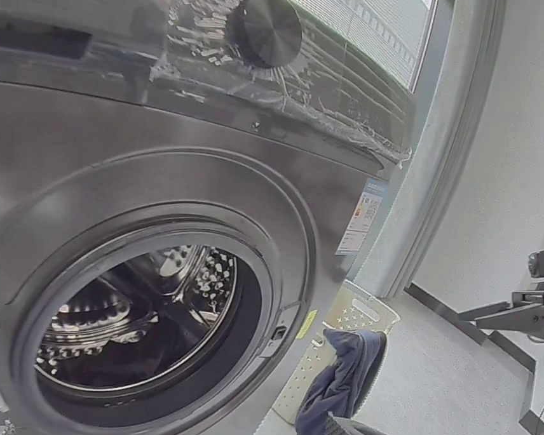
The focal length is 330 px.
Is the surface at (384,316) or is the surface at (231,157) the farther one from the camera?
the surface at (384,316)
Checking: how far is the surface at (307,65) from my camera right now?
29.4 centimetres
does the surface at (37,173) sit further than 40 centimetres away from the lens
no
